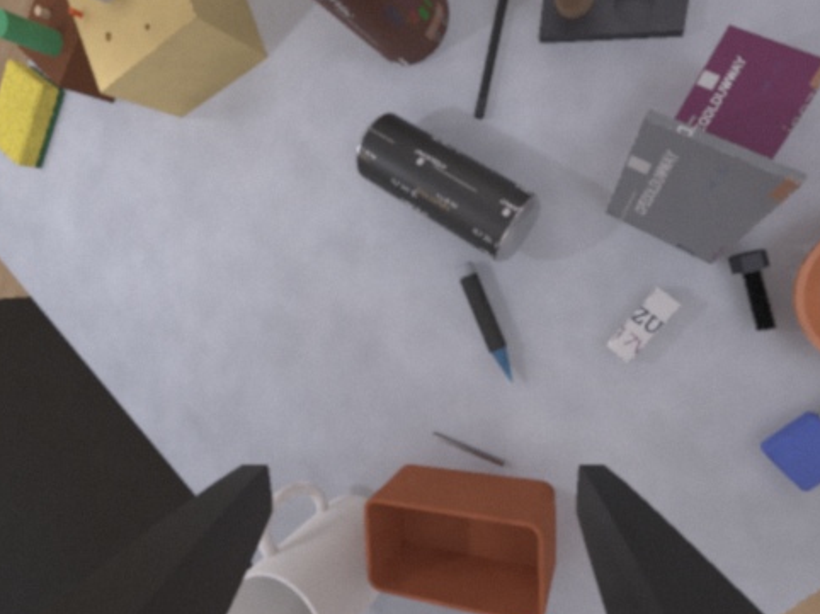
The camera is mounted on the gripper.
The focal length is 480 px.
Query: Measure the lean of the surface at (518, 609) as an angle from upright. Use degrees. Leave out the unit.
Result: 1
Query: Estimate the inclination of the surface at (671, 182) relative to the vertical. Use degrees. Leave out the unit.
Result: 24
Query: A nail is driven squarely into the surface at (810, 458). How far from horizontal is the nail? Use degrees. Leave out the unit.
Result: 90
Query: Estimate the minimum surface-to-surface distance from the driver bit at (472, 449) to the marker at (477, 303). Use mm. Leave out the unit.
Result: 65
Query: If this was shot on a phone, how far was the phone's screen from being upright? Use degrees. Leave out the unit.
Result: 65
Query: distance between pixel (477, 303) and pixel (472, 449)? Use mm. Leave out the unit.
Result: 121
